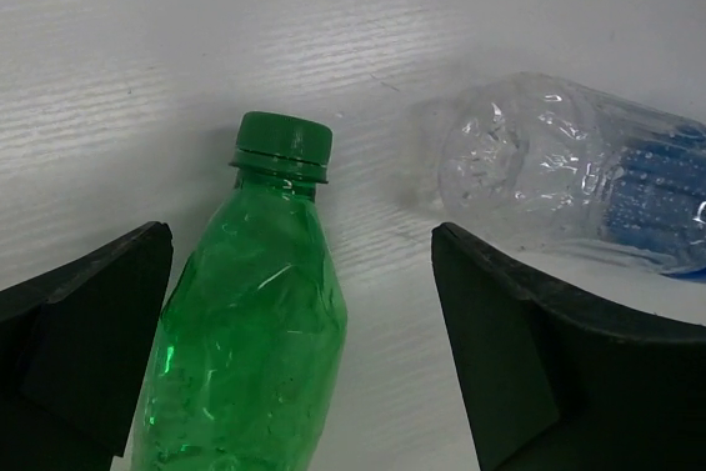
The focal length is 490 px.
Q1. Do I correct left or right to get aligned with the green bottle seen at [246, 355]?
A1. left

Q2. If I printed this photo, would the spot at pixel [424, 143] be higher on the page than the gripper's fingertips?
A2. yes

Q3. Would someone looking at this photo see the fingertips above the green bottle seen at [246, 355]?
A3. yes

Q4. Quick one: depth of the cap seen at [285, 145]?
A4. 5.5 inches

